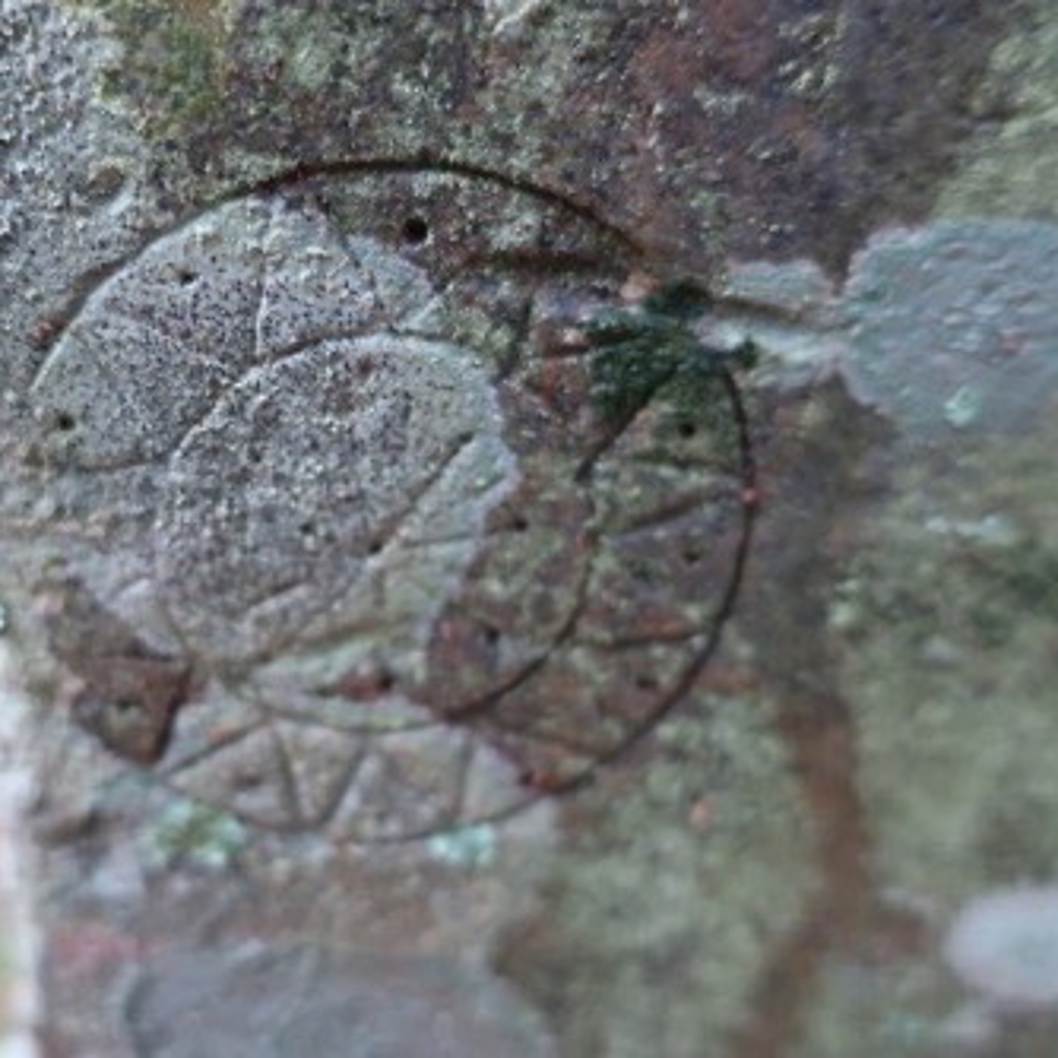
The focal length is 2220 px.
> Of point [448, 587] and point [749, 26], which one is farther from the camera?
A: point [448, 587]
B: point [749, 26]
A: point [448, 587]
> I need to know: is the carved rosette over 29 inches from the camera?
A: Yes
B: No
B: No
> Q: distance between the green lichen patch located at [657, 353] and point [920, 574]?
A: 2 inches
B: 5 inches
A: 2 inches
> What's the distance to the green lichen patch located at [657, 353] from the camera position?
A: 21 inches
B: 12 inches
B: 12 inches
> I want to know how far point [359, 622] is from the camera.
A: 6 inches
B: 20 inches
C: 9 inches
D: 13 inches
D: 13 inches
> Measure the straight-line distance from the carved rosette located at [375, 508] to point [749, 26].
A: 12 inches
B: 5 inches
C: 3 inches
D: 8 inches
C: 3 inches
